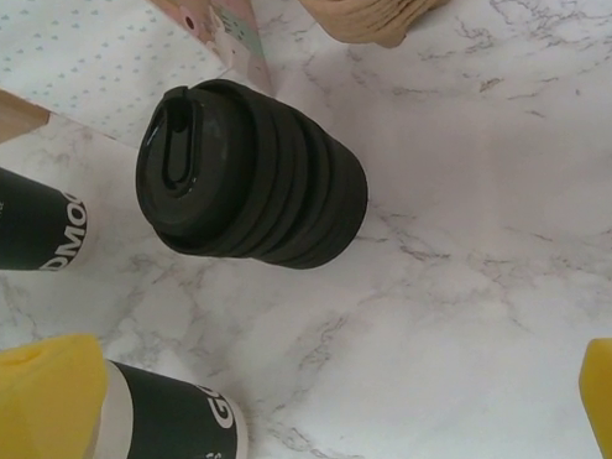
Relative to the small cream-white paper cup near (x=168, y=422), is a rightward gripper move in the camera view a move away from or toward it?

away from

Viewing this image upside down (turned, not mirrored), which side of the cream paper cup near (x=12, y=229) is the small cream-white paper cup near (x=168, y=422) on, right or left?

left

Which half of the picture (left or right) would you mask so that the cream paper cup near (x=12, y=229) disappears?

left

